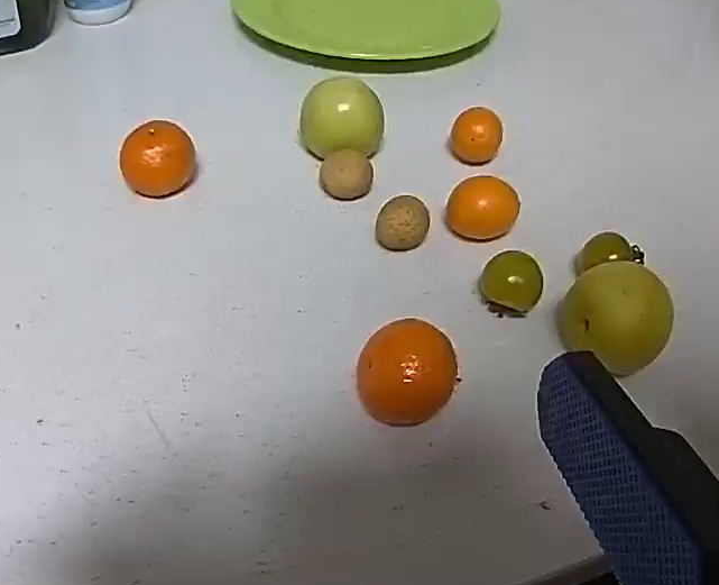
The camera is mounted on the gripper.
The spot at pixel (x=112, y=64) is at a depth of 46.5 centimetres.
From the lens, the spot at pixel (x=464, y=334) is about 31.5 centimetres away.
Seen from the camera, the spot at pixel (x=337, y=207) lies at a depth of 37.0 centimetres.
